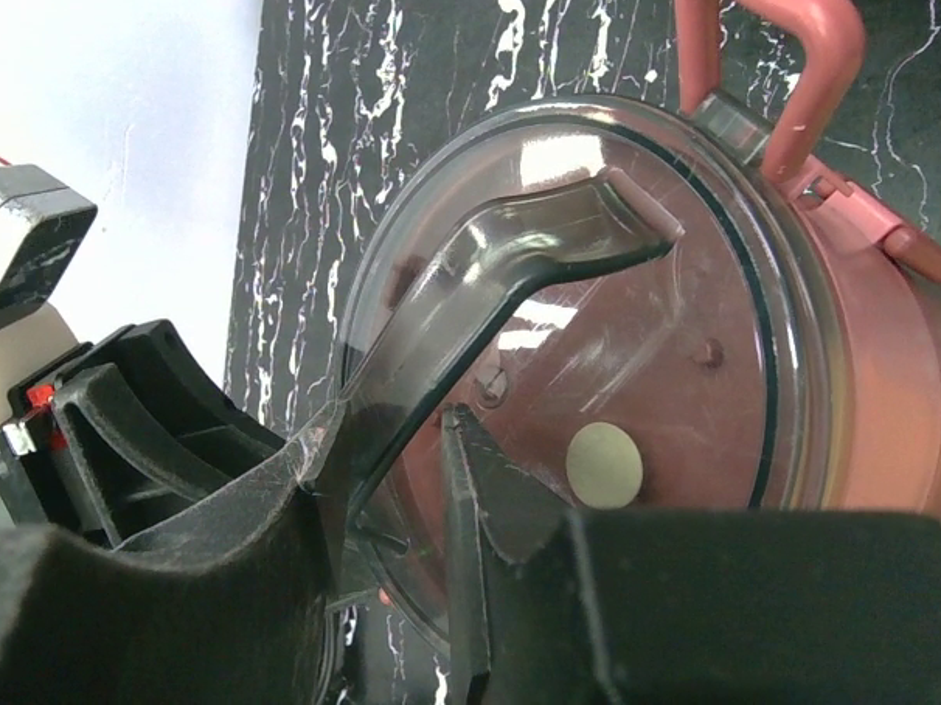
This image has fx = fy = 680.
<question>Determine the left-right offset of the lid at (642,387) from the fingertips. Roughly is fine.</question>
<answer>Right by 0.05 metres</answer>
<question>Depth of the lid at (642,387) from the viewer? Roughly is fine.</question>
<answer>0.15 metres</answer>
